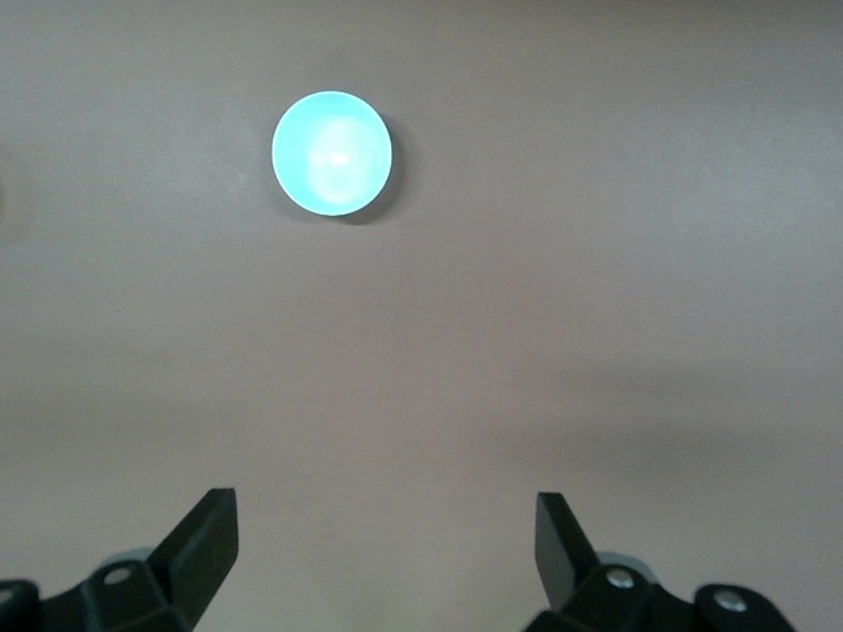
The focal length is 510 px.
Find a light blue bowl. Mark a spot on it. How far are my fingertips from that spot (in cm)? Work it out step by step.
Where the fingertips would meet: pixel (391, 503), depth ≈ 16.4 cm
Light blue bowl: pixel (332, 145), depth ≈ 53.5 cm
Forward = object depth - fingertip depth = 53.5 - 16.4 = 37.1 cm
Right of the fingertips ≈ -8.6 cm
Down from the fingertips ≈ -24.2 cm
Distance = √(forward² + right² + down²) = √(37.1² + (-8.6)² + (-24.2)²) = 45.1 cm
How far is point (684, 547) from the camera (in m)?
0.602
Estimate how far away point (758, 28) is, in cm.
51.6
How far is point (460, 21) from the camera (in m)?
0.523
